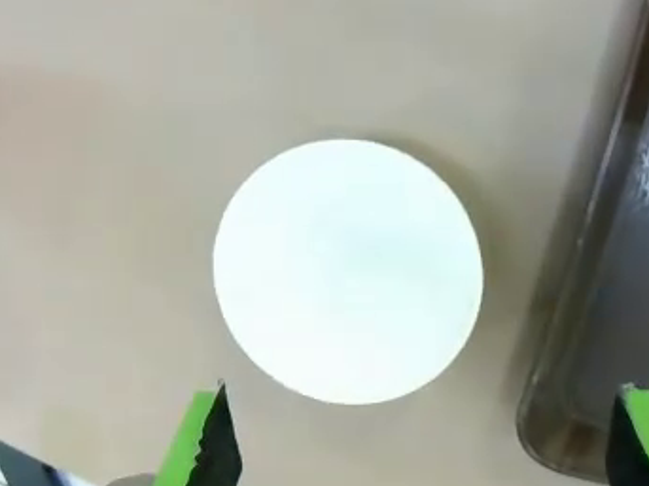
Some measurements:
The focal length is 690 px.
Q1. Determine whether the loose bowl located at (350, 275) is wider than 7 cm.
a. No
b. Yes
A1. b.

